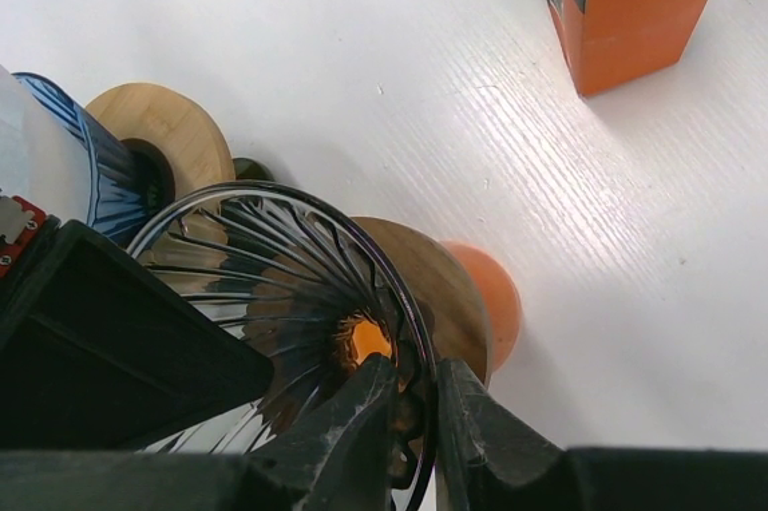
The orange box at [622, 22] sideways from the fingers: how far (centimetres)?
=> Right: 8.5 centimeters
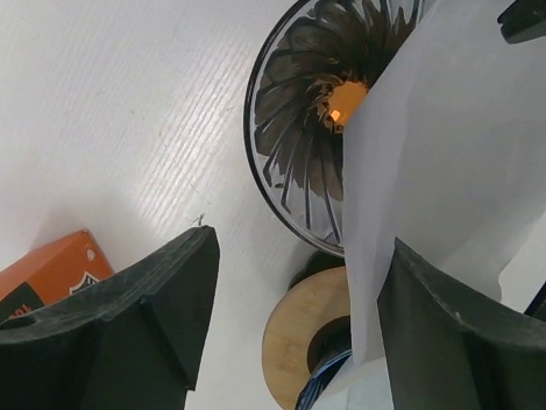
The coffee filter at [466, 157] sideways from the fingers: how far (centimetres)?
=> Right: 5.3 centimeters
